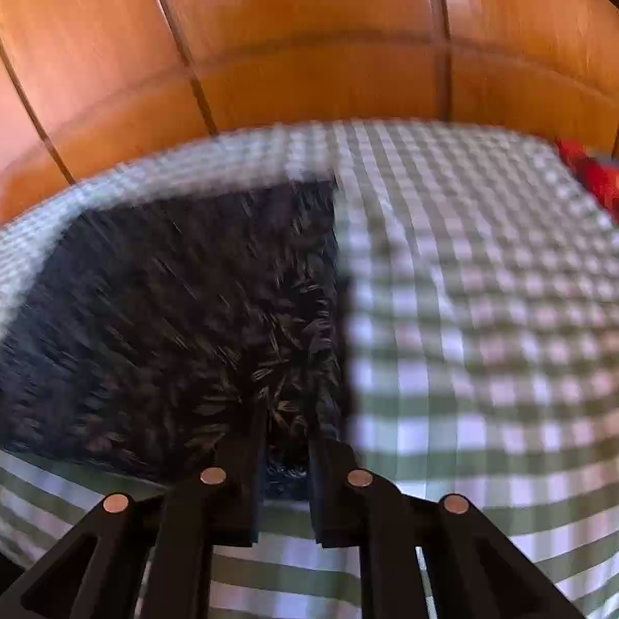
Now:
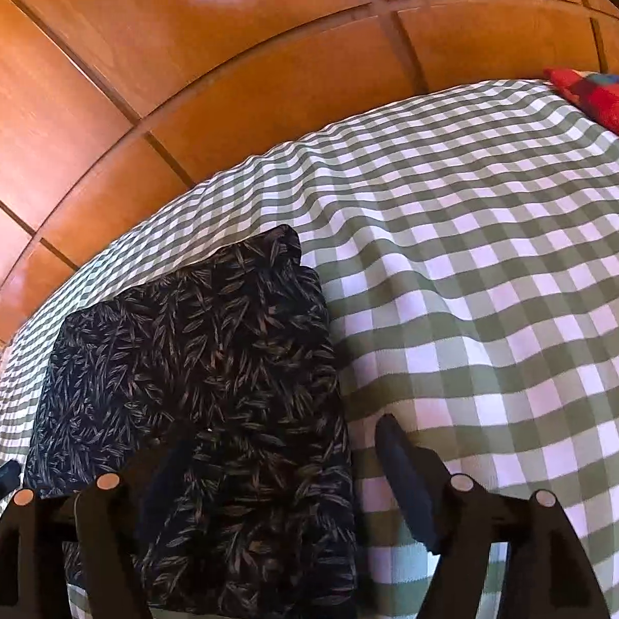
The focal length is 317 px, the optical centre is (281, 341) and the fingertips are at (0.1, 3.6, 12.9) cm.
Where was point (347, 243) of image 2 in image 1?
[359, 211]
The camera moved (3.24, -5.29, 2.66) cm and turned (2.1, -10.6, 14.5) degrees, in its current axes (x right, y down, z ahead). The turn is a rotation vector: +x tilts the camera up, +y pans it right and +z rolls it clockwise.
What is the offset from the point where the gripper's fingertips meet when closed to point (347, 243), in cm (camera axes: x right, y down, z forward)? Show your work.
Same point in image 1: (359, 211)
Lens distortion: too large to triangulate
Estimated depth ≈ 19.1 cm
Right of the camera ≈ 4.1 cm
Down from the camera ≈ -6.2 cm
Offset = (right, down, depth) - fingertips = (4.1, -6.2, 19.1) - (0.1, 3.6, 12.9) = (4.0, -9.8, 6.2) cm
Would closing now pinch that exact spot? no
